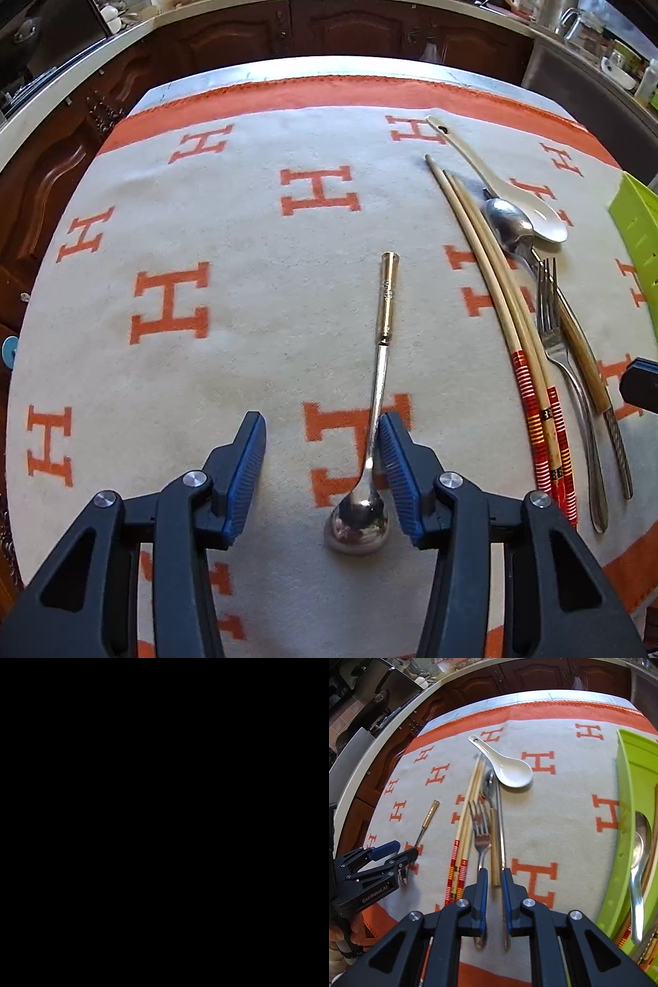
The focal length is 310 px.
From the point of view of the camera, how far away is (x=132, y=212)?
175 millimetres

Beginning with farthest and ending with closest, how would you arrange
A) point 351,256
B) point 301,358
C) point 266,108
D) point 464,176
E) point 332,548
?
1. point 266,108
2. point 464,176
3. point 351,256
4. point 301,358
5. point 332,548

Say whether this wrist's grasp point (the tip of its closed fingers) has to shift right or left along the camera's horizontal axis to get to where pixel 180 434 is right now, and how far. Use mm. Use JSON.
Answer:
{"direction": "left", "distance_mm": 60}

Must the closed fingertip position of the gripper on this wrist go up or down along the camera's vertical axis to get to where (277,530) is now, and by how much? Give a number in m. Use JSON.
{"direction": "down", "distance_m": 0.041}

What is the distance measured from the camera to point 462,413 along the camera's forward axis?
0.416 ft

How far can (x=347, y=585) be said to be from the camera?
0.317 ft

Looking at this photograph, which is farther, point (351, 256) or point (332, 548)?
point (351, 256)

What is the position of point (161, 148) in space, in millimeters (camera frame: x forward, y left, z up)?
(206, 141, 157)

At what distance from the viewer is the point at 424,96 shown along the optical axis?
24.4 centimetres

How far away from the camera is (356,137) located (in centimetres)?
20.3

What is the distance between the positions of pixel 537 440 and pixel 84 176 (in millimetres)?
397

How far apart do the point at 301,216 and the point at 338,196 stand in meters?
0.027

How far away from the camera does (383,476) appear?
4.57 inches

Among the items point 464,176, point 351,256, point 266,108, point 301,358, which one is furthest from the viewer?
point 266,108

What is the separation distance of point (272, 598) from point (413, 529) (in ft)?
0.258

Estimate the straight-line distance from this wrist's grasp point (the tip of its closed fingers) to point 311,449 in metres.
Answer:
0.011

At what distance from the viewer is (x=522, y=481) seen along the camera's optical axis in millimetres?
113

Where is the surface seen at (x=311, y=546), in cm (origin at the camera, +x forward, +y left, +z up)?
(10.4, 0.6, -8.8)

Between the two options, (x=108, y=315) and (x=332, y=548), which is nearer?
(x=332, y=548)

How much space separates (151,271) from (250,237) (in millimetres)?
61

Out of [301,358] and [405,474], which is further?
[301,358]

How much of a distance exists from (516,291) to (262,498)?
16.2 cm

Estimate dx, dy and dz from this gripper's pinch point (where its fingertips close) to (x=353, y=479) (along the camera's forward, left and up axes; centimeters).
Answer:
(-1.3, -1.6, -2.0)

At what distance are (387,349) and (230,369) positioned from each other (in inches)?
2.78

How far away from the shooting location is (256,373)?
133 mm

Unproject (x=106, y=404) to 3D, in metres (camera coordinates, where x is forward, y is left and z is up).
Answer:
(0.125, 0.112, -0.037)

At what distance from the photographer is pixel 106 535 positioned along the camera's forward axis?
4.6cm
